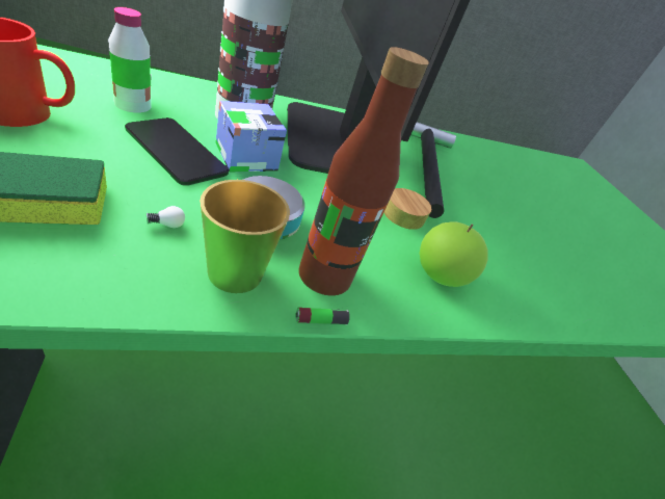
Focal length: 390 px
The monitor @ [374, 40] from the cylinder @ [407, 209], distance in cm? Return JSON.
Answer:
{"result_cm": 22.8}
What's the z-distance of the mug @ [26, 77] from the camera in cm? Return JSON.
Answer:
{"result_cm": 44.6}
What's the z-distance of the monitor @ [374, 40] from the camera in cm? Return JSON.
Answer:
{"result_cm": 52.0}
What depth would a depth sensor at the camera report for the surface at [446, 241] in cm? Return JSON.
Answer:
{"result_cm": 43.1}
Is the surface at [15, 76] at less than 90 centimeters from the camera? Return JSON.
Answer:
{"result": true}
